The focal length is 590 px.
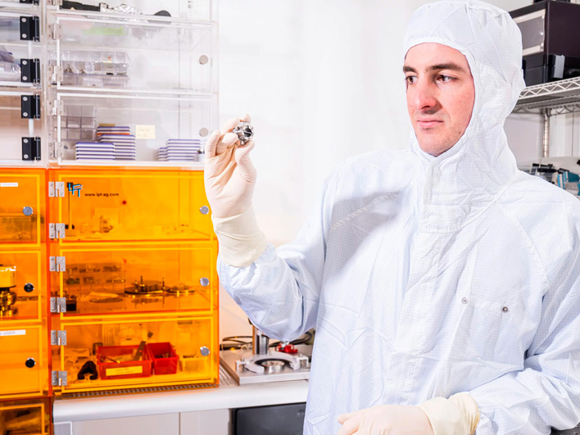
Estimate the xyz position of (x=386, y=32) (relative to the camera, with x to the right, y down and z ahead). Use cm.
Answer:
(51, -98, 313)

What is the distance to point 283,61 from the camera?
9.76 feet

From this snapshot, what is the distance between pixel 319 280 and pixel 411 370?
0.32 m

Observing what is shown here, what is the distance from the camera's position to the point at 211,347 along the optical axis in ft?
8.13

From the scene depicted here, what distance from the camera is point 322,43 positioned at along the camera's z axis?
120 inches

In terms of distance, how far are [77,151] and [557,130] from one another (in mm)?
2315

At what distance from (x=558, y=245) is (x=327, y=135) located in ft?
6.25

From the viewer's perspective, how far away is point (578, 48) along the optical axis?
2531 millimetres

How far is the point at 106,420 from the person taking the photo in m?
2.24

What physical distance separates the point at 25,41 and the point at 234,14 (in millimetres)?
984

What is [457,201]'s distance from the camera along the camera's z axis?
1.30 m

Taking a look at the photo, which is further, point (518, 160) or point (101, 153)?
point (518, 160)

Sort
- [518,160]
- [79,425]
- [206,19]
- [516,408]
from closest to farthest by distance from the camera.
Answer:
[516,408]
[79,425]
[206,19]
[518,160]

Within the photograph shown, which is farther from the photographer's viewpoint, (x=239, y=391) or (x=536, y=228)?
(x=239, y=391)

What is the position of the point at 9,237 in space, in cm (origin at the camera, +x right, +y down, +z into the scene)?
(-111, 8, 232)

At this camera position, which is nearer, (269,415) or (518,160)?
(269,415)

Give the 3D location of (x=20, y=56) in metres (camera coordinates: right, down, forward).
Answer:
(-1.18, -0.70, 2.57)

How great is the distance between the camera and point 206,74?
9.08ft

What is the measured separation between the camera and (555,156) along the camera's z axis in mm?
3048

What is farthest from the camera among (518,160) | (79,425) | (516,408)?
(518,160)

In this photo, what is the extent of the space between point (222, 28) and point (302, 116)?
59cm

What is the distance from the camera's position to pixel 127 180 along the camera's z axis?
2421mm

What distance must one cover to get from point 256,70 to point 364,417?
2.14m
